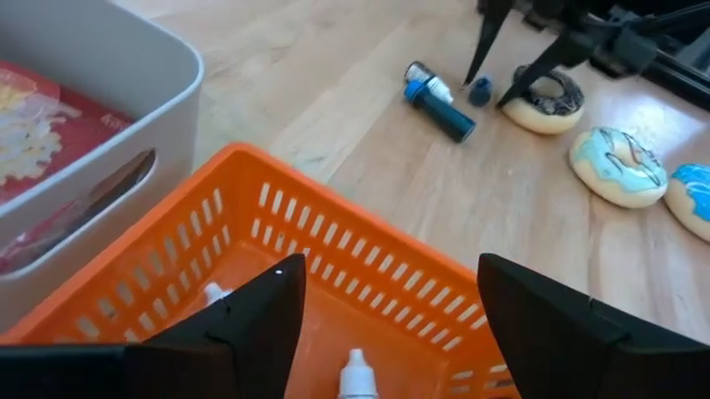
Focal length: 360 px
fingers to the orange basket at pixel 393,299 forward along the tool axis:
5.2 centimeters
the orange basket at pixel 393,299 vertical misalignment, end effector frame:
down by 4.8 centimeters
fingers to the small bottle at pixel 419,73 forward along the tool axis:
23.5 centimeters
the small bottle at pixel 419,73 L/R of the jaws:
right
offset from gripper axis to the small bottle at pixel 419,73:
right by 4.3 centimeters, up by 5.5 centimeters
